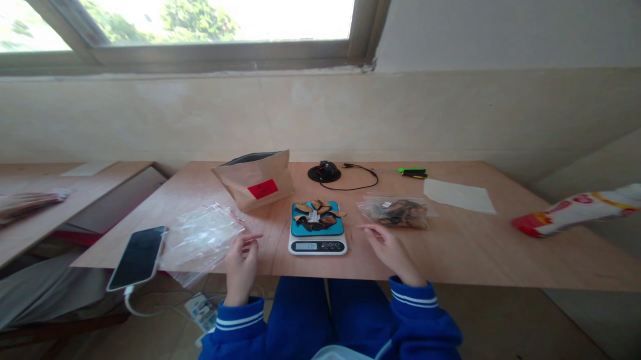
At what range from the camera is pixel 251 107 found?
491 mm

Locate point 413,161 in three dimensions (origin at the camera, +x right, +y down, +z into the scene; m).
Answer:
(0.390, -0.102, 0.735)

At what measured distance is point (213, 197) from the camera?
0.510 m

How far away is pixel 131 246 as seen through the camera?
1.121 ft

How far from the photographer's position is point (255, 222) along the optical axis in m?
0.433

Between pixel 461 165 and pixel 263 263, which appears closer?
pixel 263 263

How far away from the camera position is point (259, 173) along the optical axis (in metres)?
0.356

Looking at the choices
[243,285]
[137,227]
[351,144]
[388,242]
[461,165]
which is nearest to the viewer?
[243,285]

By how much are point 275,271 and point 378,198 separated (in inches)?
14.08

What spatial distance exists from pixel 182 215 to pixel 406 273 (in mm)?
553

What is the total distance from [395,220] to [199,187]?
0.630 meters

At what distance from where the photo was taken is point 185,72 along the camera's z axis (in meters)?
0.421

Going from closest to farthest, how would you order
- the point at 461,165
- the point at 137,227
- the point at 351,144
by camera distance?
1. the point at 137,227
2. the point at 351,144
3. the point at 461,165

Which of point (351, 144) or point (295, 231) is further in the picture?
point (351, 144)

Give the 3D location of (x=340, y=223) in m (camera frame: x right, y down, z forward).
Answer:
(0.047, 0.142, 0.407)

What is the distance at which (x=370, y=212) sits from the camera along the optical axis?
42.7cm

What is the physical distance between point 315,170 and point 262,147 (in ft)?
0.802

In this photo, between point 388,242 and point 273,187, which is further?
point 273,187

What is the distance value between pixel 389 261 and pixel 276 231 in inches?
10.46

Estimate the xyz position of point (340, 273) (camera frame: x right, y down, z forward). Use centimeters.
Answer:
(4.0, 26.2, 34.1)

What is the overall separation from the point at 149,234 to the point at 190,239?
12.1cm

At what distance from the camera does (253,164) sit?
0.332m

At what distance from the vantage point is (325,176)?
592 millimetres
